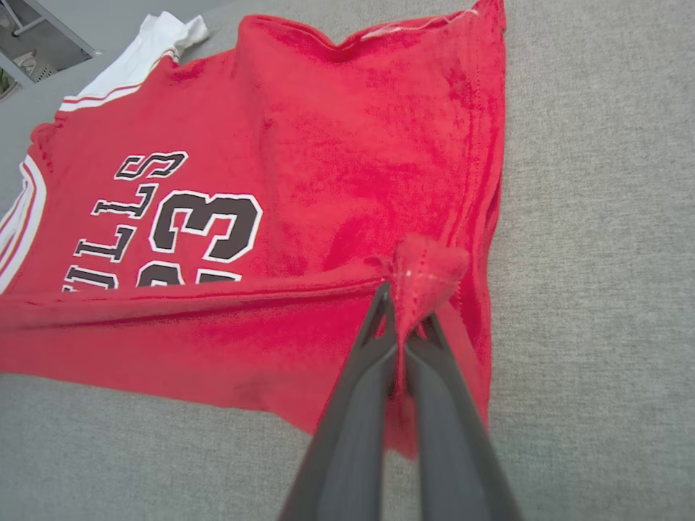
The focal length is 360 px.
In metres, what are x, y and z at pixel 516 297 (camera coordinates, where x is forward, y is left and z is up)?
(0.148, -0.074, -0.016)

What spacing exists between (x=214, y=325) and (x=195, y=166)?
12.3cm

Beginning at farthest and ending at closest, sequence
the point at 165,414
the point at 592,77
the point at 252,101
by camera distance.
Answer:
1. the point at 252,101
2. the point at 165,414
3. the point at 592,77

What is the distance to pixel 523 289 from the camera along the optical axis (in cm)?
14.7

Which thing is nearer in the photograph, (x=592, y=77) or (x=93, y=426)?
(x=592, y=77)

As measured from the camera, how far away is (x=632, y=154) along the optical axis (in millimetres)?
146

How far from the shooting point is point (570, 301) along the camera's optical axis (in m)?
0.138

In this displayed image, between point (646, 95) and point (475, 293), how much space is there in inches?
5.19

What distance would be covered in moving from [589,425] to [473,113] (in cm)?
15.3

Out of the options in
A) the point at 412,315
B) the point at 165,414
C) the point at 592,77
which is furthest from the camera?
the point at 165,414

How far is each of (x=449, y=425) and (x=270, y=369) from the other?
130 mm

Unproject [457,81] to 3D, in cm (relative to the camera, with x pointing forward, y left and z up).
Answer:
(18.8, -6.0, 9.8)

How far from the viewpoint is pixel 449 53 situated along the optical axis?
0.194 metres

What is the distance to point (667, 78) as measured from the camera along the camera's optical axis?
5.96 inches

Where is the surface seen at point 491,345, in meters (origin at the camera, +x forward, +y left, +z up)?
(0.144, -0.061, -0.036)

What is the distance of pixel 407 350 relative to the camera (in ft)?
0.252

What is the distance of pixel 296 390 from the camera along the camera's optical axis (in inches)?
6.71

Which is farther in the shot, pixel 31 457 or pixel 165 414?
pixel 31 457

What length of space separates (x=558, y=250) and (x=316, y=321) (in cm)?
11.4

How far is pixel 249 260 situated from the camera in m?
0.207

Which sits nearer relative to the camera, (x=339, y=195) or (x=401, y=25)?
(x=339, y=195)

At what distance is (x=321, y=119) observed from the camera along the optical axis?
0.667 ft

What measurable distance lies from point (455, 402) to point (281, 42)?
24.9cm
